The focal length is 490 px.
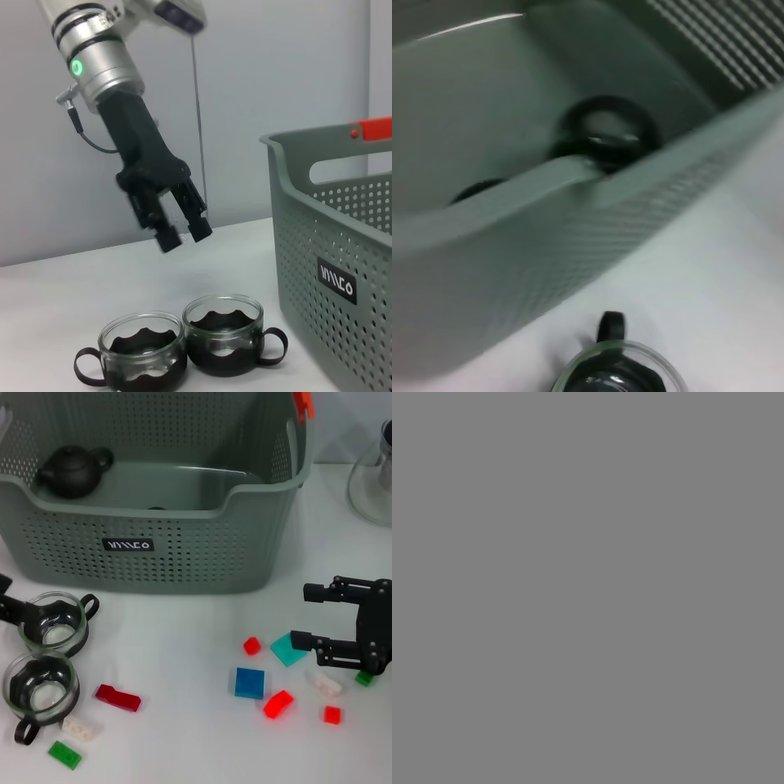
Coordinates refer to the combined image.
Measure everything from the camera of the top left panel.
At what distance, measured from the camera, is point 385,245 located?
11.59 inches

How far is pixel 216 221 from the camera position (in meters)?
0.892

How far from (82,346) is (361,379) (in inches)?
11.43

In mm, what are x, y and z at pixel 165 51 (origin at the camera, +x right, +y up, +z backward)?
(-48, 229, -786)

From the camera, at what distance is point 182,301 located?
597 millimetres

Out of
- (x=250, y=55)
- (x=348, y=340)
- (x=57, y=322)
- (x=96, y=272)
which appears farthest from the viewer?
(x=250, y=55)

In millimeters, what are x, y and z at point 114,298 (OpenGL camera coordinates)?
(-102, -129, -626)

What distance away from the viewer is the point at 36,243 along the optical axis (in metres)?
0.813

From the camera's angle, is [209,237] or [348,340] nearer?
[348,340]

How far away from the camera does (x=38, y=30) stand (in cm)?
73.1

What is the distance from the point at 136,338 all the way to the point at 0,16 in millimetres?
506

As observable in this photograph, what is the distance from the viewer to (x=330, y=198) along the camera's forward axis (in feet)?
1.854

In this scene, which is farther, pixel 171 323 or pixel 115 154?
pixel 115 154

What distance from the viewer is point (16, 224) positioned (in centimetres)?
79.5

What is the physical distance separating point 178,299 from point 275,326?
0.447ft

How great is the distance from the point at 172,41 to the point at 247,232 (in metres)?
0.328

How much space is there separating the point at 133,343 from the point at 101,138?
410mm

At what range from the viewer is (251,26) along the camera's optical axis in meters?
0.810

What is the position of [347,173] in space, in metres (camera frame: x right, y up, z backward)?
(0.284, 0.042, -0.921)

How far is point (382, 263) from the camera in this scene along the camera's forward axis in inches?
12.23

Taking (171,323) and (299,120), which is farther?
(299,120)

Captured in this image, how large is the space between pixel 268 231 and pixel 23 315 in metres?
0.390

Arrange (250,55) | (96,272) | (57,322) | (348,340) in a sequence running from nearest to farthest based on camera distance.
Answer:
(348,340)
(57,322)
(96,272)
(250,55)
